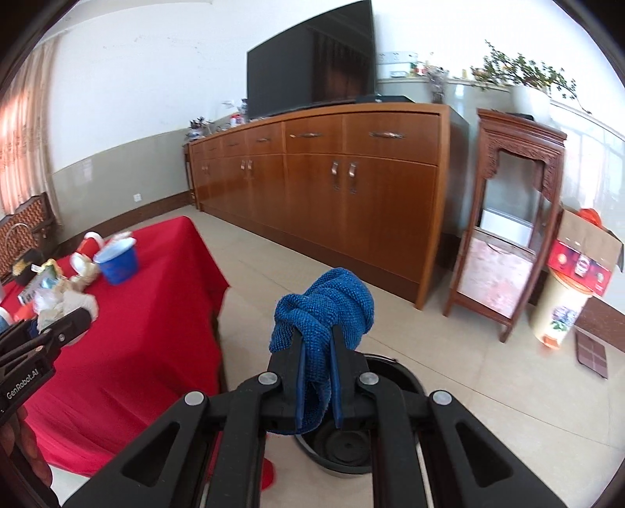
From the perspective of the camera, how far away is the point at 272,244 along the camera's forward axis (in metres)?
1.477

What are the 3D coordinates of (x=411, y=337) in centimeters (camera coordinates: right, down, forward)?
(34.3, 24.2, 78.4)

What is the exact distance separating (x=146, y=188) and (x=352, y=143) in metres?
2.522

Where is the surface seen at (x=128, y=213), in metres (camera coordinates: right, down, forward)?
(-2.154, -0.638, 2.097)

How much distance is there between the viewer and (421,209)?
753 millimetres

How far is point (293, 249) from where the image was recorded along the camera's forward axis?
1.381m

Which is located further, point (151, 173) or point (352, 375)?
point (151, 173)

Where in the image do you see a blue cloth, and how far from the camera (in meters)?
(324, 309), 0.116 meters

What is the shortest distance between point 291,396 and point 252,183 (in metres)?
1.512

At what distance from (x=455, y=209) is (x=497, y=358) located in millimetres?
619

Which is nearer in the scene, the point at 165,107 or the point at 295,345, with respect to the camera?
the point at 295,345

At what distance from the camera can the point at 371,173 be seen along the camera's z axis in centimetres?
83.5

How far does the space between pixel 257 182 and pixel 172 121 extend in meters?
1.899

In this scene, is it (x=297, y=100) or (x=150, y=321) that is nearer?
(x=150, y=321)

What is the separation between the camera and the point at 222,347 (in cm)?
76.6

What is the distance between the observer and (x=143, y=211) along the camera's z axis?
2.226m

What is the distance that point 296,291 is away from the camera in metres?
1.047

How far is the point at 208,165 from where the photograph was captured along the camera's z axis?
1.776 meters
